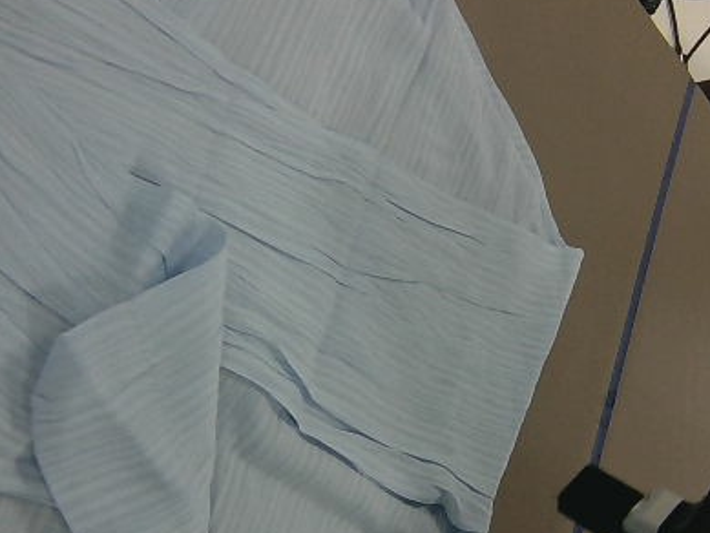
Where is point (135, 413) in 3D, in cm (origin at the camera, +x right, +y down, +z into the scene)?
(-8.1, 5.4, 31.2)

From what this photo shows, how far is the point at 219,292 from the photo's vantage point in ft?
1.083

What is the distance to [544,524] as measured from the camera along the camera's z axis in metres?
0.509

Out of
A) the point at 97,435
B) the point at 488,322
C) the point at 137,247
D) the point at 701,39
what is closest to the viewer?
the point at 97,435

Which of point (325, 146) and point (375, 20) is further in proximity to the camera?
point (375, 20)

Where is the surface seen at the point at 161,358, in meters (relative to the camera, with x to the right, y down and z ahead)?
(-0.073, 0.035, 0.320)

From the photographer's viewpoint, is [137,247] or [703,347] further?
[703,347]

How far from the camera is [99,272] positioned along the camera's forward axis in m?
0.321

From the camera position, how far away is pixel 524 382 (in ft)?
1.584

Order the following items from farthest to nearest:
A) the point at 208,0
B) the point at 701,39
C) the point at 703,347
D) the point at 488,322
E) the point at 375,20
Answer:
1. the point at 701,39
2. the point at 703,347
3. the point at 488,322
4. the point at 375,20
5. the point at 208,0

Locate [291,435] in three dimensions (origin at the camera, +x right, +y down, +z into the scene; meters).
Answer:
(-0.029, 0.076, 0.377)

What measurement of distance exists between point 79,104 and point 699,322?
1.684 feet

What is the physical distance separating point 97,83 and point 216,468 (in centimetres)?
16.1

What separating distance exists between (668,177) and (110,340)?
0.469m

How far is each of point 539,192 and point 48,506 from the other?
333mm

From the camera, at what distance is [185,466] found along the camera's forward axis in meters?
0.326

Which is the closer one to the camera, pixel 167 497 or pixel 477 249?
pixel 167 497

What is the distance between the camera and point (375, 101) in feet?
1.403

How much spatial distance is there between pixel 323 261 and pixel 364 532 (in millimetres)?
132

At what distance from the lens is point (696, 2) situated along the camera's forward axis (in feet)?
2.915

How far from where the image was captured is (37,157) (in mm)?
309

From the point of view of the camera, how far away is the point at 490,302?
0.476 m

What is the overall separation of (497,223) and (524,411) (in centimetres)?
10.8
